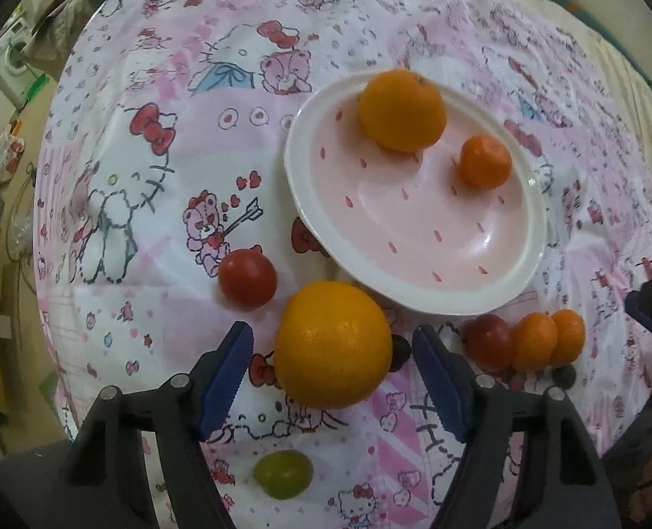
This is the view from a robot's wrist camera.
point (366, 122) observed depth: 7 in
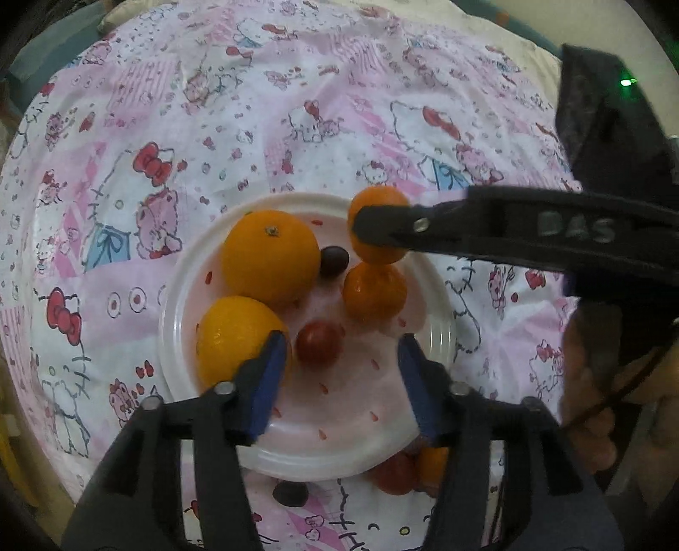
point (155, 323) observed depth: 6 in
